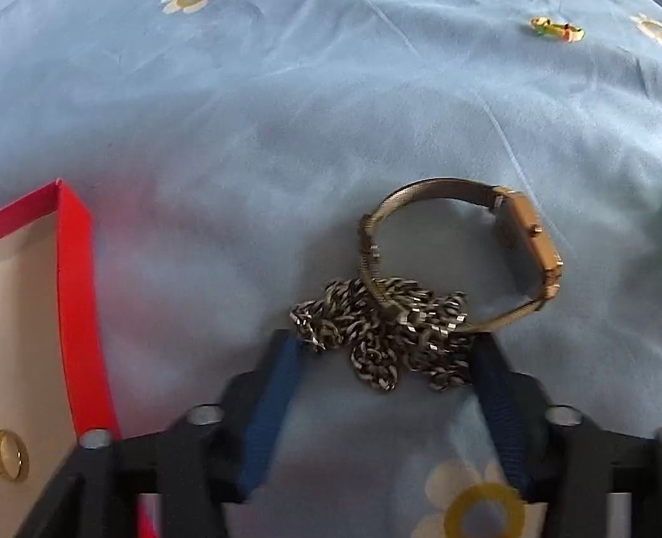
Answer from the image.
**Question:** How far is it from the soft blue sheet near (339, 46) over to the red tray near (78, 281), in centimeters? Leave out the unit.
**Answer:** 15.4

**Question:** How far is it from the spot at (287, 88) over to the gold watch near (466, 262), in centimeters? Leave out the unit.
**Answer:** 9.9

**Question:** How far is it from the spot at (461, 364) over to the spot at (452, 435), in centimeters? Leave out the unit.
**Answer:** 2.3

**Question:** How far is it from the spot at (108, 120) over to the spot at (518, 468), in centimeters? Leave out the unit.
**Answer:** 20.9

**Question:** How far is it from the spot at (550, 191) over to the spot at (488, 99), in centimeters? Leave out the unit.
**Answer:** 4.5

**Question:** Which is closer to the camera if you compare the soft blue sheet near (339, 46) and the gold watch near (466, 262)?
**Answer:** gold watch

